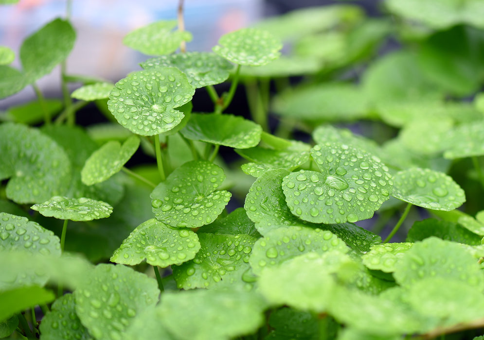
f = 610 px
How far are the small leaf at (195, 66) and the plant stem at (159, 158) from each other?
A. 2cm
B. 4cm
B. 4cm
Please report the distance between the lens and the plant stem at (159, 158).
A. 45cm
B. 14cm
C. 30cm
D. 21cm
D. 21cm
At what distance from the camera does the small leaf at (195, 66) appear?
A. 7cm
B. 13cm
C. 22cm
C. 22cm
Determine whether pixel (157, 111) or pixel (115, 225) is closer to the camera.
A. pixel (157, 111)
B. pixel (115, 225)
A. pixel (157, 111)
